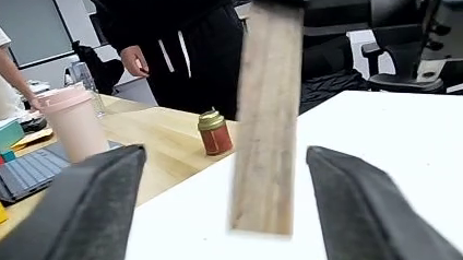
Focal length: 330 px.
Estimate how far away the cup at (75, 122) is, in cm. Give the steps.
Physical size ≈ 7.4 cm
Edges: (54, 130), (96, 116)
Apparent size = sqrt((96 - 54)^2 + (130 - 116)^2) = 44 px
Depth = focal length * physical size / apparent size = 330 * 7.4 / 44 = 55.5 cm
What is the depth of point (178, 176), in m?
0.55
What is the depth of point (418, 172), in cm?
36.9
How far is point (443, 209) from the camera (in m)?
0.31
